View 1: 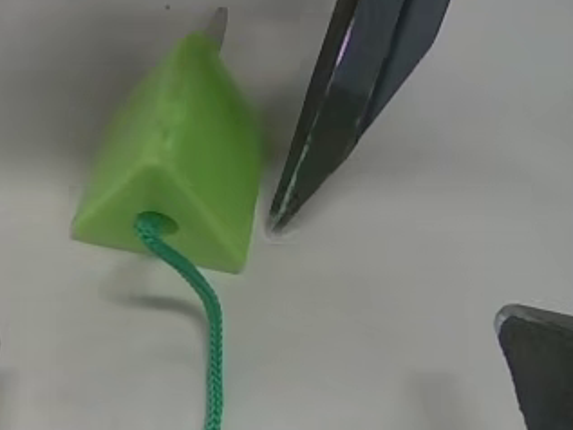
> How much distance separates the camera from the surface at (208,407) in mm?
115 mm
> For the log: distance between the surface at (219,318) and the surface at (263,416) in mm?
18 mm
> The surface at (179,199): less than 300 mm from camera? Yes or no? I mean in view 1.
Yes
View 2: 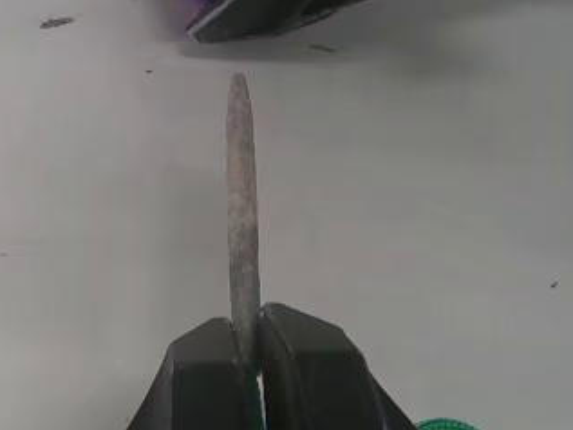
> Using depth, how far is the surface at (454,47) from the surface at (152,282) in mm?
98 mm
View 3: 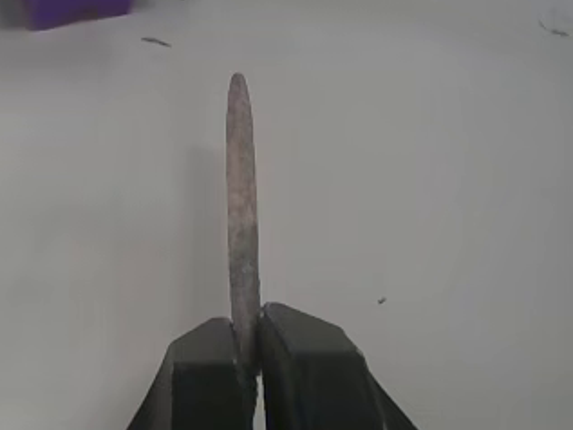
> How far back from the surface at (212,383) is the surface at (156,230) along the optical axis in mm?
57 mm
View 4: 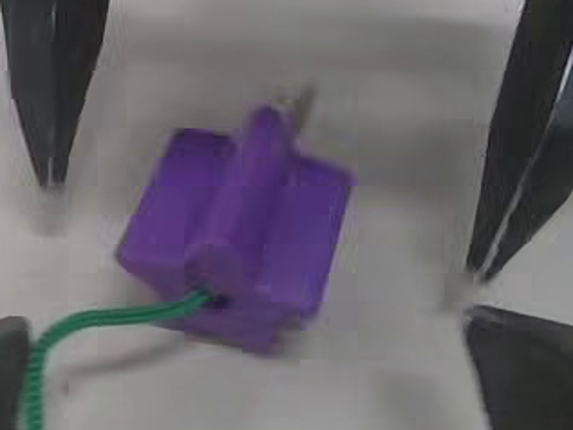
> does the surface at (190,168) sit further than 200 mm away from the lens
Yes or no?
No
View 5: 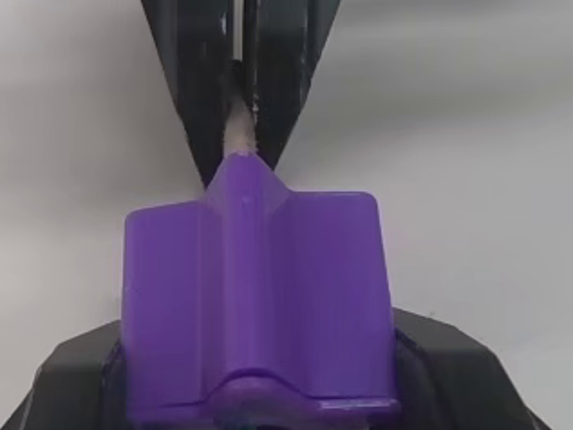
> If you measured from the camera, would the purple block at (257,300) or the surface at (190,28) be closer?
The purple block at (257,300)
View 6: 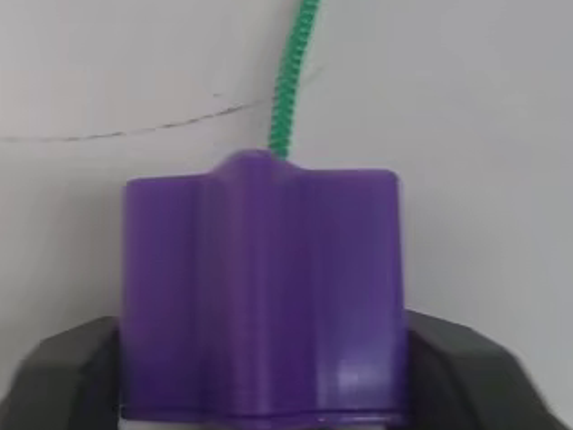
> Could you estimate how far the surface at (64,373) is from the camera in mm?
71 mm
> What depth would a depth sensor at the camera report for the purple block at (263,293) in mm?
78 mm
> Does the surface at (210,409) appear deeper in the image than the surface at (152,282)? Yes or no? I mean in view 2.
No
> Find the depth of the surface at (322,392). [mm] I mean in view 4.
115 mm
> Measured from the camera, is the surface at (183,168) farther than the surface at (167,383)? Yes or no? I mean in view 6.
Yes
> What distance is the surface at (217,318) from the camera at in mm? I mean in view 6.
81 mm
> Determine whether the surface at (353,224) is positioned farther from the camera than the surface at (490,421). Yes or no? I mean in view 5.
Yes
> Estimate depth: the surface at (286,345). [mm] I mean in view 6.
78 mm
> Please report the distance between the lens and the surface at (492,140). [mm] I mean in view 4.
123 mm
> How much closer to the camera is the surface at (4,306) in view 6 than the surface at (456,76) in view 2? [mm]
81 mm
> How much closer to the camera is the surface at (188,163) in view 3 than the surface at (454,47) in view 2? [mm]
48 mm
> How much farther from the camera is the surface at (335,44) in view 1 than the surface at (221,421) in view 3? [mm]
51 mm
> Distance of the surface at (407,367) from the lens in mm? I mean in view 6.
84 mm
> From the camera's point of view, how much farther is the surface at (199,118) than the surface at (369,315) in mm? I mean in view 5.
22 mm
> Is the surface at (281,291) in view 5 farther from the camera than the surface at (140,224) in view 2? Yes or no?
No
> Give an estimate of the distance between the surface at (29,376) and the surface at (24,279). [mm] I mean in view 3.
18 mm
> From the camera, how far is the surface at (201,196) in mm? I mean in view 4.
112 mm
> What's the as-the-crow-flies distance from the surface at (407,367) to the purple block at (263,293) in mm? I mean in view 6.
19 mm
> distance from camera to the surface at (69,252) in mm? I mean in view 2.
144 mm
